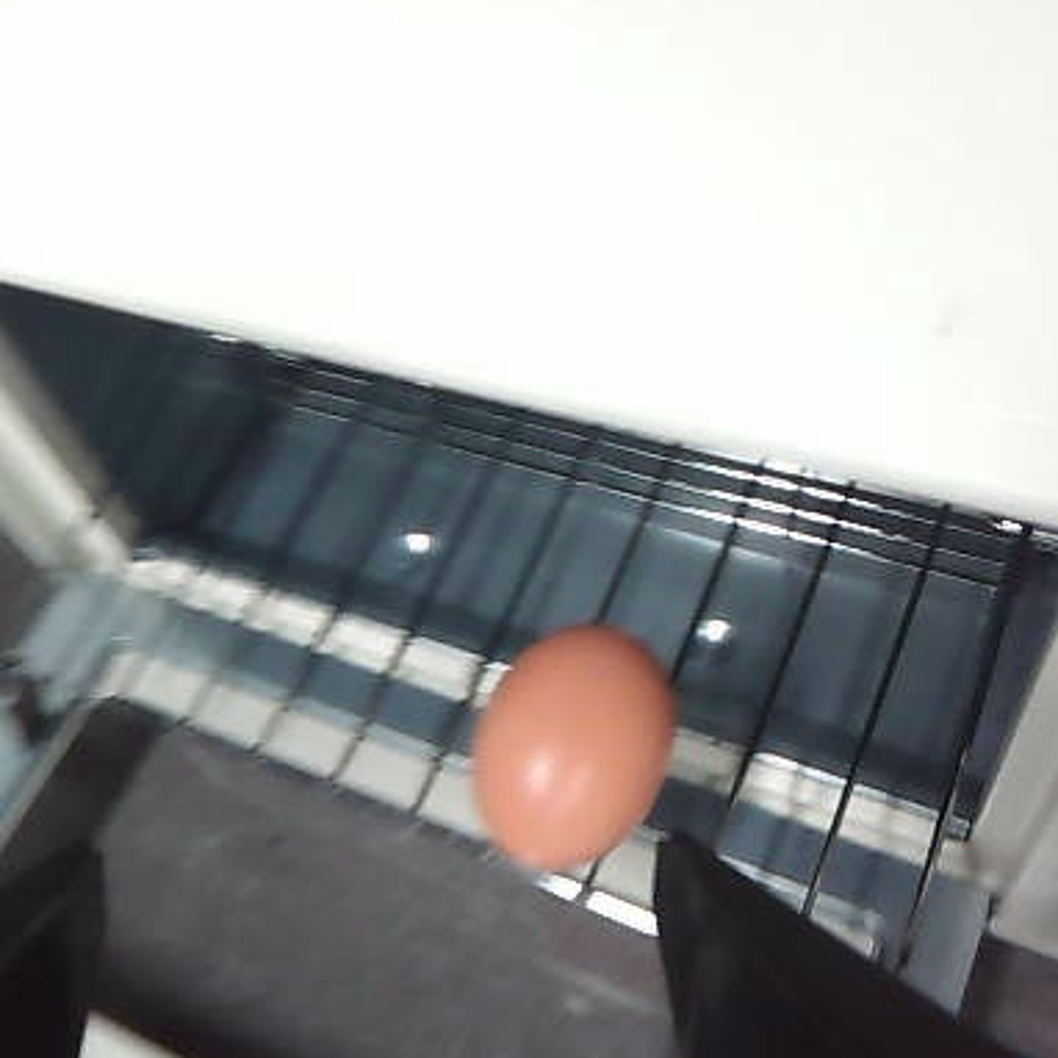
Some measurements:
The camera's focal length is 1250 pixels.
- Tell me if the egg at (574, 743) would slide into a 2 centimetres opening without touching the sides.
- no
